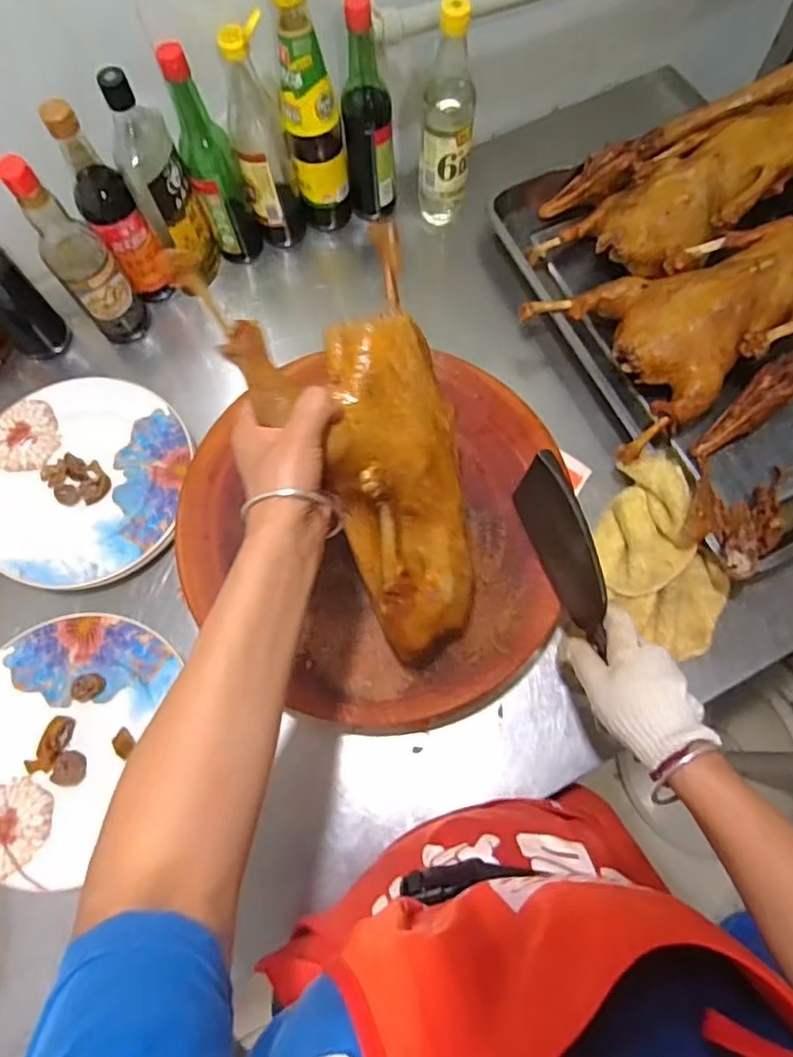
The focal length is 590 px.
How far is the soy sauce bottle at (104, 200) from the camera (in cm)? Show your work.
Opposite edges: (47, 100), (160, 300)
True size ≈ 26.7 cm
Size in pixels = √((160 - 47)² + (300 - 100)²) = 230 px
Depth = focal length · true size / size in pixels = 590 · 26.7 / 230 = 68.5 cm
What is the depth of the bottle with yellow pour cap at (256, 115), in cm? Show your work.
Opposite edges: (233, 23), (282, 248)
True size ≈ 27.5 cm
Size in pixels = √((282 - 233)² + (248 - 23)²) = 230 px
Depth = focal length · true size / size in pixels = 590 · 27.5 / 230 = 70.5 cm
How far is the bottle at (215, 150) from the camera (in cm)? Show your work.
Opposite edges: (164, 41), (247, 262)
True size ≈ 28.1 cm
Size in pixels = √((247 - 164)² + (262 - 41)²) = 236 px
Depth = focal length · true size / size in pixels = 590 · 28.1 / 236 = 70.2 cm
